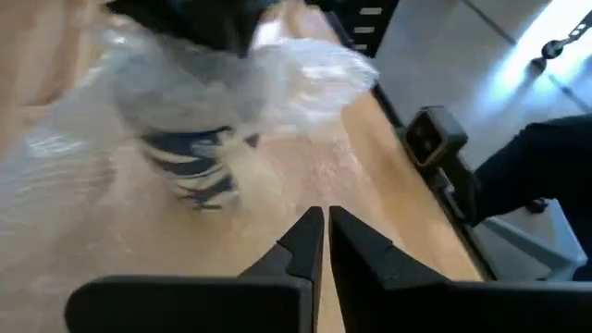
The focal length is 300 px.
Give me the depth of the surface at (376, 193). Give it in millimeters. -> About 281 mm from the camera.
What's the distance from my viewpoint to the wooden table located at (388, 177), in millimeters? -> Its depth is about 294 mm.
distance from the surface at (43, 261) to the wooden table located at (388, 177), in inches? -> Best guess: 11.2 in.
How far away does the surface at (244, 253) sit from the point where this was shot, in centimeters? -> The surface at (244, 253) sits about 22.9 cm away.
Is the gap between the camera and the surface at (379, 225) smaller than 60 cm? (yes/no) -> yes
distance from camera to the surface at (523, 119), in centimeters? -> It's roughly 150.7 cm from the lens.
